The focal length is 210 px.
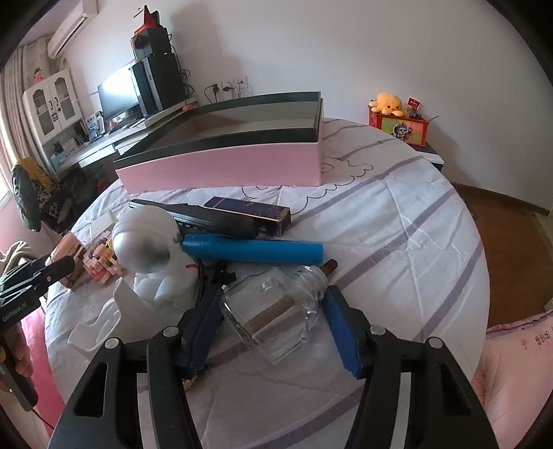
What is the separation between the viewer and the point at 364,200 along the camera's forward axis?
0.170 m

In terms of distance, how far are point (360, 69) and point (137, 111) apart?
1506 millimetres

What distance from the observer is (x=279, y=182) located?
204 mm

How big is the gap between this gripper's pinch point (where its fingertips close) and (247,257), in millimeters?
29

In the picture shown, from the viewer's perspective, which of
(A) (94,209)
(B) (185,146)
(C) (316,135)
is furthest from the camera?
(A) (94,209)

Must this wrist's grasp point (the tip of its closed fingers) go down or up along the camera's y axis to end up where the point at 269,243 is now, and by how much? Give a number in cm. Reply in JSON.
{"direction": "up", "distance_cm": 3.2}

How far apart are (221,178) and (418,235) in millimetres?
192

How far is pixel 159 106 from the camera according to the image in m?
0.905

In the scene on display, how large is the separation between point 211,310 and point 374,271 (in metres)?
0.098

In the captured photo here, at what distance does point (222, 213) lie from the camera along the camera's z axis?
0.462 ft

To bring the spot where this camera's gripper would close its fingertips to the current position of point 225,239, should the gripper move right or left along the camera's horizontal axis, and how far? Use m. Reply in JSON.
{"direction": "left", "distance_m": 0.032}

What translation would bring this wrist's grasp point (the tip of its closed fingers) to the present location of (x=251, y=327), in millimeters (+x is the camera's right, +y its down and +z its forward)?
(-11, 6, -36)

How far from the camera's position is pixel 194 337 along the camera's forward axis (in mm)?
71

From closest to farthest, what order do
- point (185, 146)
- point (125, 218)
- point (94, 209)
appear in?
point (125, 218) < point (185, 146) < point (94, 209)

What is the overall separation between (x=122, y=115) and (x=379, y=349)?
75.94 inches

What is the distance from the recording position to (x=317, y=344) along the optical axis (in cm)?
9.8

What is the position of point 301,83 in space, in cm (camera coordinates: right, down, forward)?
(16.7, -87.6, 97.9)

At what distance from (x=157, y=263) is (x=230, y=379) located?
76 mm

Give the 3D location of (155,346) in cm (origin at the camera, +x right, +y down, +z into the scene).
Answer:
(-4.3, 4.0, 6.2)

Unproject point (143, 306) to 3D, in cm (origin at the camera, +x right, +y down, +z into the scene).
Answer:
(-6.9, 3.8, 9.6)

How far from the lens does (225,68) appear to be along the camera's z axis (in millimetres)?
969

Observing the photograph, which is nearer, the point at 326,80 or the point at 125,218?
the point at 125,218

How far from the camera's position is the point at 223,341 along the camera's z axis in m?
0.106

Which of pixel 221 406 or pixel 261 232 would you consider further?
pixel 261 232

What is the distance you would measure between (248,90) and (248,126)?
986 millimetres

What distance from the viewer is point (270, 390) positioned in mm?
84

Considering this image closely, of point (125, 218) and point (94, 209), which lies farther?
point (94, 209)
